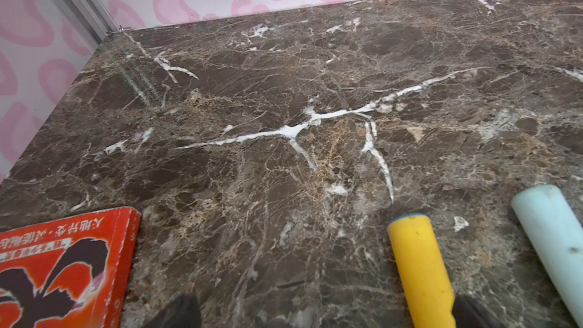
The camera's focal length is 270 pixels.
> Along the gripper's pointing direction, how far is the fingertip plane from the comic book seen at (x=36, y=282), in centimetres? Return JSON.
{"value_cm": 5.1}
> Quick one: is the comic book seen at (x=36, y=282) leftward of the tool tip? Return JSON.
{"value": true}
